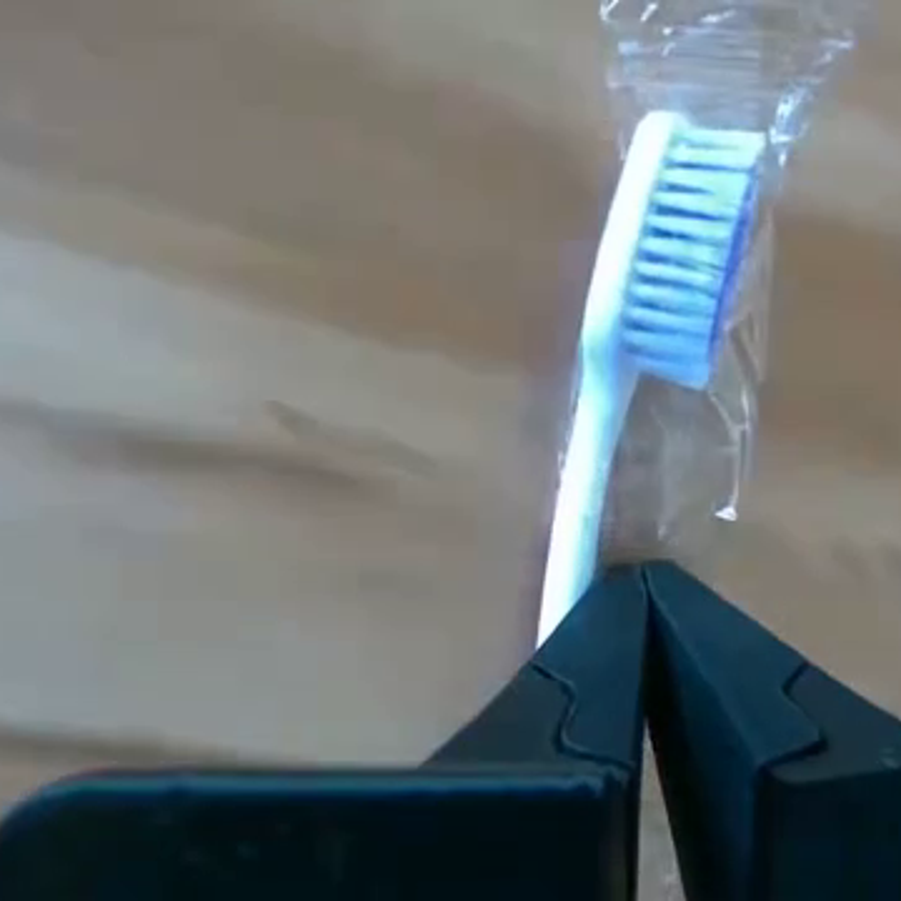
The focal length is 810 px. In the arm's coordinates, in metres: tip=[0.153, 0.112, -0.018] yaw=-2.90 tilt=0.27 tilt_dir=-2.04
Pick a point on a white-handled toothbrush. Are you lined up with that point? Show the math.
White-handled toothbrush: at (634, 374)
Going straight down, the gripper lands at: (653, 586)
Offset right in the image ≈ -0.004 m
Offset up in the image ≈ 0.029 m
Image right, in the arm's axes = (cos(yaw), sin(yaw)) = (cos(-2.90), sin(-2.90)) = (-0.971, -0.239)
Image up, in the arm's axes = (-sin(yaw), cos(yaw)) = (0.239, -0.971)
Move = offset right × image right + offset up × image up = -0.004 × (-0.971, -0.239) + 0.029 × (0.239, -0.971) = (0.011, -0.027) m
Goal = tip + move = (0.153, 0.112) + (0.011, -0.027) = (0.164, 0.085) m
Distance to move = √(0.011² + (-0.027)²) = 0.029 m
Lined up (within 0.02 m)? 0.029 ≥ 0.02, so no
